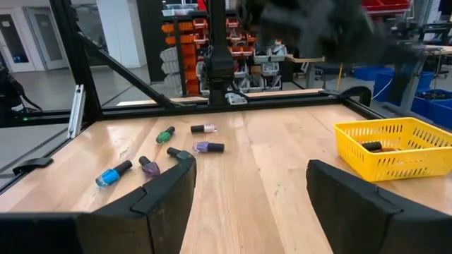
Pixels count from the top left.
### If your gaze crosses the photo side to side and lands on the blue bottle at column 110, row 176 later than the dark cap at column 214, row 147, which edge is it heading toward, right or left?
Left.

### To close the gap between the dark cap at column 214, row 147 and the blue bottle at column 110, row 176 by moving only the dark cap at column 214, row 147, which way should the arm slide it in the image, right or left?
Left.

